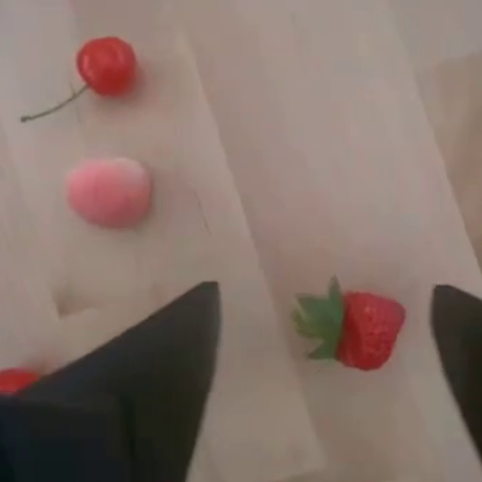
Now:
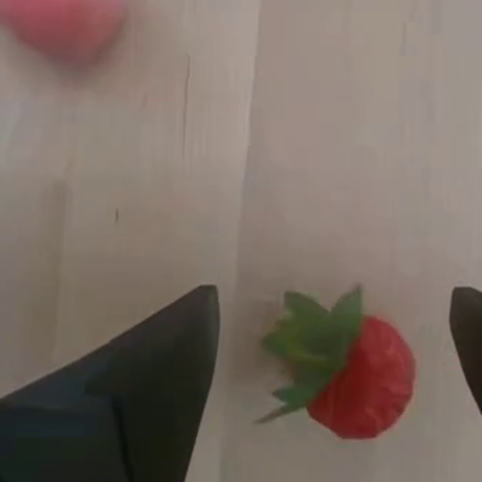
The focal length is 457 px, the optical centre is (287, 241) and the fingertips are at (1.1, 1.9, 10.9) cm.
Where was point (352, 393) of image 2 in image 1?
[354, 341]
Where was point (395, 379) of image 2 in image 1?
[376, 325]
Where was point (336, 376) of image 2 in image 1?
[343, 334]
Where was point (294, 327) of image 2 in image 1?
[308, 316]
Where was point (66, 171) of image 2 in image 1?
[155, 279]
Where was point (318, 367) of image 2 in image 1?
[330, 333]
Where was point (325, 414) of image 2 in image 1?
[348, 359]
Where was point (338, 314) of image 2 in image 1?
[332, 298]
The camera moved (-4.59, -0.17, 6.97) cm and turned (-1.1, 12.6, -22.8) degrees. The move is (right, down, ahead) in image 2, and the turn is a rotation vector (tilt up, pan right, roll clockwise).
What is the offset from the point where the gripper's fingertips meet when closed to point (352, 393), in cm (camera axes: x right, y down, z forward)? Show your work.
Match in image 1: (354, 341)
Lens distortion: small
Corrected for the turn = (354, 341) rotated by (1.1, -12.6, 22.8) degrees = (213, 330)
Parallax in x = 213 - 352 = -139 px
Pixels from centre = 213 - 287 = -74 px
Depth = (focal length · move right - pixels from centre · move ahead) / parallax = (457 · (-4.59) - (-74) · 6.97) / (-139) = (-2097.63 - (-515.78)) / (-139) = -1581.85 / (-139) = 11.4 cm
Right of the camera = (x - centre x) · depth / focal length = (352 - 287) · 11.4 / 457 = 1.6 cm
Down from the camera = (y - centre y) · depth / focal length = (393 - 241) · 11.4 / 457 = 3.8 cm
From the fingertips = (right, down, depth) - fingertips = (1.6, 3.8, 11.4) - (1.1, 1.9, 10.9) = (0.5, 1.9, 0.5) cm
Between the fingers? no
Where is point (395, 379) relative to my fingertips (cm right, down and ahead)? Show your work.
Match in image 1: (376, 325)
Lens distortion: small
Corrected for the turn = (376, 325) rotated by (1.1, -12.6, 22.8) degrees = (240, 323)
Parallax in x = 240 - 395 = -155 px
Pixels from centre = 240 - 287 = -47 px
Depth = (focal length · move right - pixels from centre · move ahead) / parallax = (457 · (-4.59) - (-47) · 6.97) / (-155) = (-2097.63 - (-327.59)) / (-155) = -1770.04 / (-155) = 11.4 cm
Right of the camera = (x - centre x) · depth / focal length = (395 - 287) · 11.4 / 457 = 2.7 cm
Down from the camera = (y - centre y) · depth / focal length = (379 - 241) · 11.4 / 457 = 3.4 cm
From the fingertips = (right, down, depth) - fingertips = (2.7, 3.4, 11.4) - (1.1, 1.9, 10.9) = (1.6, 1.5, 0.5) cm
Between the fingers? maybe
